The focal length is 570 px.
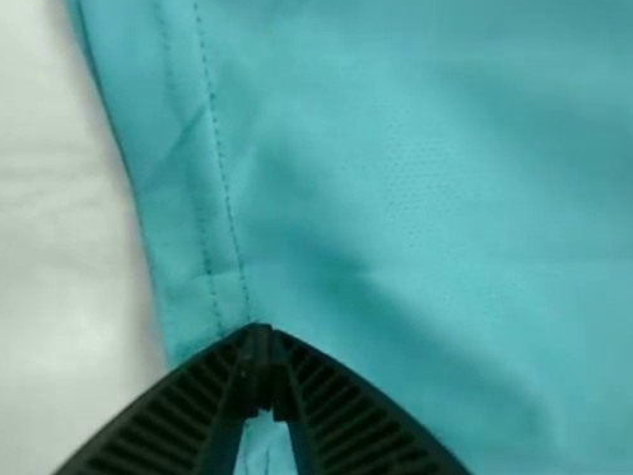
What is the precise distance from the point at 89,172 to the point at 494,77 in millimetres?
89

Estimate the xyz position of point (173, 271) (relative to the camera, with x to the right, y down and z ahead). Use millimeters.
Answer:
(-32, 8, 127)

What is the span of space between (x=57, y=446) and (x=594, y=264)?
0.461 feet

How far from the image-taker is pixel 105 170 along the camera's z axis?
0.127 metres

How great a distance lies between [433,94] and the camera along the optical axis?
0.120 m

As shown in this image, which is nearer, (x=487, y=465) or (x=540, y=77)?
(x=540, y=77)

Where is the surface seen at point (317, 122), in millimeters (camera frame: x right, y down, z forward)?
(0, -23, 119)

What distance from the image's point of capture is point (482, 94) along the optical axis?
12.0cm

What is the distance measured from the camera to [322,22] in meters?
0.115

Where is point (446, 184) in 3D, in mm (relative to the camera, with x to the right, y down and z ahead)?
(28, -11, 124)

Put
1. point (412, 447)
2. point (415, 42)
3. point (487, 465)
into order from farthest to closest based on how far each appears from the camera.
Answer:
point (487, 465) > point (415, 42) > point (412, 447)

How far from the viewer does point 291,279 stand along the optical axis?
130 millimetres

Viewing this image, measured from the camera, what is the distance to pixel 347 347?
0.439 feet

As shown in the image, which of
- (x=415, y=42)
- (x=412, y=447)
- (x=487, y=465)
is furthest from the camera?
(x=487, y=465)

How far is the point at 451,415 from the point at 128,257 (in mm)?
86

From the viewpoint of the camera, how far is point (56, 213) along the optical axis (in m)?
0.130

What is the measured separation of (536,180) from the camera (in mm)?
126

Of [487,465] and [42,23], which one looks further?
[487,465]

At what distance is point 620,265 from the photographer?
132mm

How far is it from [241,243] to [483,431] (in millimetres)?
74

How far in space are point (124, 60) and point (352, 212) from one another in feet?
0.181
